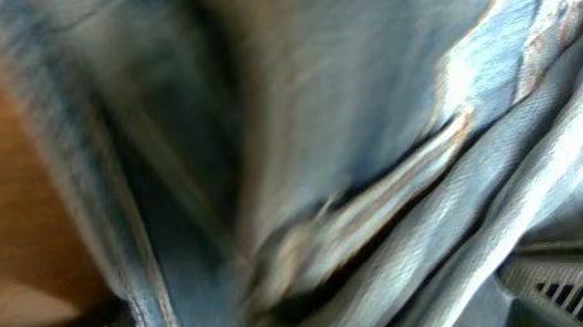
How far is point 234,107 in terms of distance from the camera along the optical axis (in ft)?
0.32

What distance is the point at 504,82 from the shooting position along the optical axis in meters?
0.14

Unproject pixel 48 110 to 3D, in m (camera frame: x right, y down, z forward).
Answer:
(-0.044, -0.009, 0.078)

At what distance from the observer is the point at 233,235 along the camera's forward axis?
0.346 ft

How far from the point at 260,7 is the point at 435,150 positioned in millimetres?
75

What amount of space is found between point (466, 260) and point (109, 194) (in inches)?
4.87

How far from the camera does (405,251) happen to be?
0.13m

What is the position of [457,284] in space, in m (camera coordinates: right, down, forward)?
(0.061, 0.044, 0.148)

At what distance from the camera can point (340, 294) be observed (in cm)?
13.0

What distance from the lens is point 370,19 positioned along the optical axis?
10.6 centimetres

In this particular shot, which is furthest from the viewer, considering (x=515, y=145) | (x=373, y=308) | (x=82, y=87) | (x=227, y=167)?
(x=515, y=145)

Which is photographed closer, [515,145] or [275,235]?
[275,235]

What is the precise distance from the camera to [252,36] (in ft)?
0.30

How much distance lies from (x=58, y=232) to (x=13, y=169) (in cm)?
1.5

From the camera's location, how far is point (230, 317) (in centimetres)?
11.3

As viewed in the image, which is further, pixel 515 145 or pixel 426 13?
pixel 515 145

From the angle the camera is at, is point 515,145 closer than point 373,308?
No

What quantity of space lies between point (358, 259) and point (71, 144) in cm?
8.8

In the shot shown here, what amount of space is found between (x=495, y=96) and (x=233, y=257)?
4.13 inches

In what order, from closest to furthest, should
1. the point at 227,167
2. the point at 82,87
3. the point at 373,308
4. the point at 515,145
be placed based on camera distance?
the point at 82,87 → the point at 227,167 → the point at 373,308 → the point at 515,145

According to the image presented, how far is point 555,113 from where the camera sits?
158 millimetres

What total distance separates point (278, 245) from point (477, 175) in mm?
78

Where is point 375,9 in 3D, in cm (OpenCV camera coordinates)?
(2.2, -3.9, 10.6)
